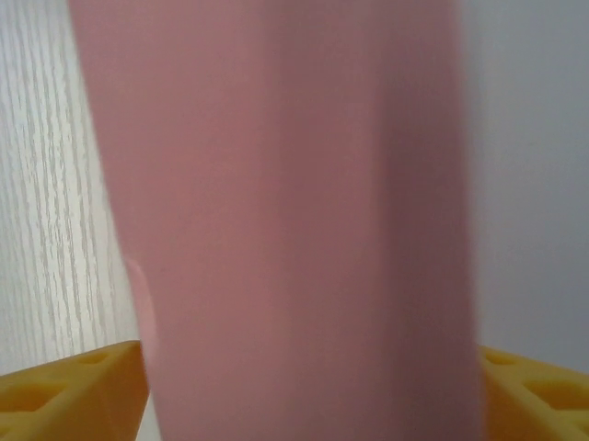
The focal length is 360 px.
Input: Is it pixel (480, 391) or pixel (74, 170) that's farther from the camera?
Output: Pixel (74, 170)
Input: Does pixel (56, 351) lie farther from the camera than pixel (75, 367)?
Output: Yes
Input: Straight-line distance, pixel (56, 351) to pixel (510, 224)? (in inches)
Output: About 7.5 in
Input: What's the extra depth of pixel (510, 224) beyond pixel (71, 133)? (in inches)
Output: About 1.1 in
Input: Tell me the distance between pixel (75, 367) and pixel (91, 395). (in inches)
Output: About 0.4 in
